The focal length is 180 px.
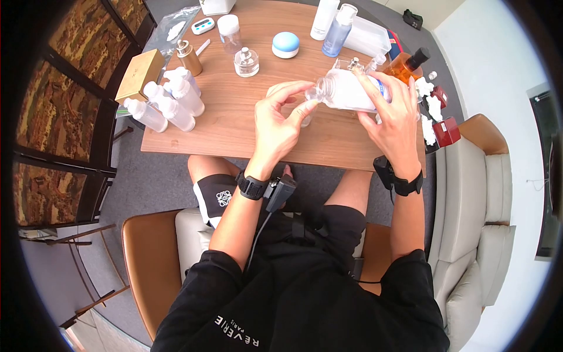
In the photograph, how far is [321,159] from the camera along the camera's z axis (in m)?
0.366

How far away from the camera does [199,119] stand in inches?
13.67

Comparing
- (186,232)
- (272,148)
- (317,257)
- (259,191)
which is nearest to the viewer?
(272,148)

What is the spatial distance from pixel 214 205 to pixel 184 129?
23.0 centimetres

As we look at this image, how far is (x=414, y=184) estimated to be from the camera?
24.9 centimetres

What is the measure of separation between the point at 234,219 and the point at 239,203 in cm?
3.3

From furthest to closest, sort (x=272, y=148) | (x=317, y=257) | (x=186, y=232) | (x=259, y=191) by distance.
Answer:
(x=186, y=232) → (x=317, y=257) → (x=259, y=191) → (x=272, y=148)

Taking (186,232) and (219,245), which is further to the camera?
(186,232)

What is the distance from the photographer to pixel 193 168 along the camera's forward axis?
504mm

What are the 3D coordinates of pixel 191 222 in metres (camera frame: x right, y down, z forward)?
(-0.333, 0.160, 0.540)

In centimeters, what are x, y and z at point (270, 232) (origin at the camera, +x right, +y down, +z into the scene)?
(-4.8, 15.1, 46.7)

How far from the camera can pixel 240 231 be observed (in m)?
0.306

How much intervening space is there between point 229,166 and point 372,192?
838mm

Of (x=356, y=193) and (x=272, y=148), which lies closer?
(x=272, y=148)

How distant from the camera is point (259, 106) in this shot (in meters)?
0.240

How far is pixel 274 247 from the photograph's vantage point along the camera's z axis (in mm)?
425

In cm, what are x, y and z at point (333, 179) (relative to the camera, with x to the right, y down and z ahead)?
(25.6, 2.2, 100.8)

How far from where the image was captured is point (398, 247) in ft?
1.050

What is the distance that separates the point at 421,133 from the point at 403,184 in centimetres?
28.5

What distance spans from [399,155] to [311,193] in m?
0.730

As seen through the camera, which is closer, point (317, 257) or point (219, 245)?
point (219, 245)

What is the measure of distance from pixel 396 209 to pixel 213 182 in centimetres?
47.9

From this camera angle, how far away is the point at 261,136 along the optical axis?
25.1cm
